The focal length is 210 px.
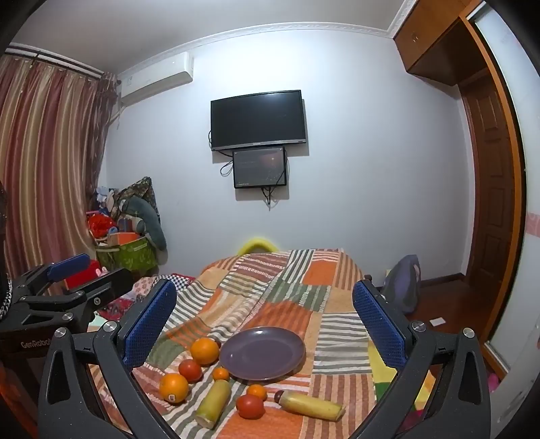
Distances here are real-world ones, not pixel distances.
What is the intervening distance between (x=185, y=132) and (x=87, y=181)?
1164 mm

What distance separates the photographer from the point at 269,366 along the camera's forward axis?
1.210 feet

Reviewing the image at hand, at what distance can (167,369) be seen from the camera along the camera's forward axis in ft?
1.12

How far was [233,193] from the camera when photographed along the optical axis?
1640mm

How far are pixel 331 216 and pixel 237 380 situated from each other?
1.40m

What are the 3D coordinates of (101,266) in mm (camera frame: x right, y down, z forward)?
(-1427, 378, 1400)

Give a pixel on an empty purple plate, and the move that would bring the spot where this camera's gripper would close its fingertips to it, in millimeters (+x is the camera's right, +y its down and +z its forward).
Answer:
(262, 353), offset (-4, 263, 287)

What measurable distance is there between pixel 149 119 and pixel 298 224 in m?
1.73

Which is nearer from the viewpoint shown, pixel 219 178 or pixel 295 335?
pixel 295 335

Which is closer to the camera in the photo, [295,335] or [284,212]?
[295,335]

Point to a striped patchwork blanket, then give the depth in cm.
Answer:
[287, 297], 67.4 cm

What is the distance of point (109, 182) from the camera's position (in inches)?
71.30

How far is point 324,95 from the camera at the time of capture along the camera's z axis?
1394mm

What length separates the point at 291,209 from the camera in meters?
1.59

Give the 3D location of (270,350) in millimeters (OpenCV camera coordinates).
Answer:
(16, 296, 425)

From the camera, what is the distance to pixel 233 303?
658 millimetres

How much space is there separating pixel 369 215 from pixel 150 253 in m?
1.90

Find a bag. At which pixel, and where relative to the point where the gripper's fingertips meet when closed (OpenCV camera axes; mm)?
(403, 284), offset (1040, 411, 1123)

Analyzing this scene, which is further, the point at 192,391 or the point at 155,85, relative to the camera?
the point at 155,85

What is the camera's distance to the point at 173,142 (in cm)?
164.1
